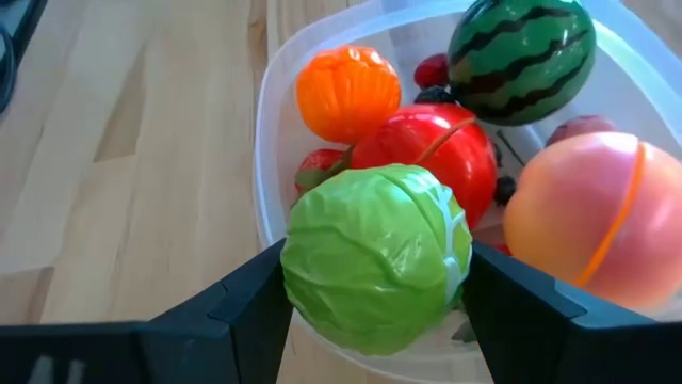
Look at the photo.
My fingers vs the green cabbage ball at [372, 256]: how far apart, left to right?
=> 5 mm to the left.
